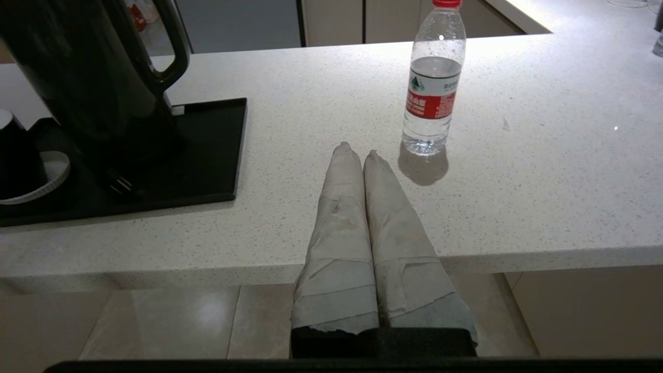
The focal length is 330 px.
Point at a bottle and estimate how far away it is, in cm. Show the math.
Position in the image: (433, 88)
Edges: (408, 77), (458, 82)
Size in pixels = √((458 − 408)² + (82 − 77)²) = 50 px
Physical size ≈ 5.9 cm
Depth = focal length × physical size ÷ size in pixels = 330 × 5.9 ÷ 50 = 38.9 cm
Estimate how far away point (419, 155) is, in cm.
46.2
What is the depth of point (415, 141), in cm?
45.1
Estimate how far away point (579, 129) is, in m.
0.486
